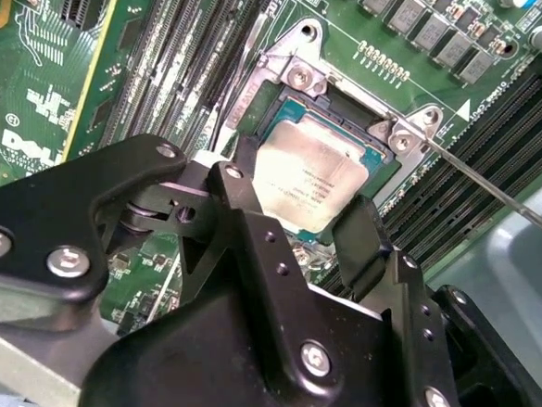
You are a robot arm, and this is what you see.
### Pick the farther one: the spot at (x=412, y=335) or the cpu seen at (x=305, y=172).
cpu seen at (x=305, y=172)

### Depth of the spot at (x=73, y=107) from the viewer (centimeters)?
14.3

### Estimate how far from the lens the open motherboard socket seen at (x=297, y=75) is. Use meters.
0.128

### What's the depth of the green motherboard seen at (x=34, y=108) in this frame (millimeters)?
144

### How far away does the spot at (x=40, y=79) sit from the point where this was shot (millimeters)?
137

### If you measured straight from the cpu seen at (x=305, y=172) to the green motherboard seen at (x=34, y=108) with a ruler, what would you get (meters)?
0.109

